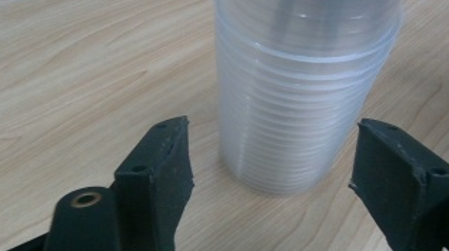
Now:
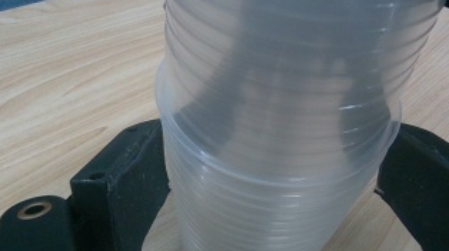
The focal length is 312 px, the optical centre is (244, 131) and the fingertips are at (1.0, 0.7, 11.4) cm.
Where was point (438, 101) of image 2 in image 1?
[444, 43]
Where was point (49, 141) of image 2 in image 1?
[100, 83]
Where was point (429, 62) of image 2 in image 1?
[438, 8]
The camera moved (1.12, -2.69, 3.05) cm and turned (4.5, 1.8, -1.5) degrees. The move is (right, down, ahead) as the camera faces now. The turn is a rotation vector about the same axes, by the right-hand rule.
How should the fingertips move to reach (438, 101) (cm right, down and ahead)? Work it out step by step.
Match in image 1: (444, 43)
Lens distortion: small, but there's too little parallax to triangulate reliably
Depth ≈ 24.8 cm
Right of the camera ≈ 15.6 cm
Down from the camera ≈ -2.4 cm
Offset = (right, down, depth) − fingertips = (15.6, -2.4, 24.8) − (1.0, 0.7, 11.4) = (14.6, -3.1, 13.4) cm
Between the fingers? no
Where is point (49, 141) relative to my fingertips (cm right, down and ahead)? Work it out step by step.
Match in image 1: (100, 83)
Lens distortion: small
Without the rotation = (100, 83) rotated by (-4.5, -1.8, 1.5) degrees = (90, 103)
Disparity in x = 90 − 49 = 41 px
Pixels from centre = 90 − 244 = -154 px
Depth = (focal length × move right − pixels from centre × move ahead) ÷ disparity = (312 × 1.12 − (-154) × 3.05) ÷ 41 = (349.44 − (-469.7)) ÷ 41 = 819.14 ÷ 41 = 20.0 cm
Right of the camera = (x − centre x) × depth ÷ focal length = (49 − 244) × 20.0 ÷ 312 = -12.5 cm
Down from the camera = (y − centre y) × depth ÷ focal length = (141 − 131) × 20.0 ÷ 312 = 0.6 cm
Offset = (right, down, depth) − fingertips = (-12.5, 0.6, 20.0) − (1.0, 0.7, 11.4) = (-13.5, -0.1, 8.6) cm
Between the fingers? no
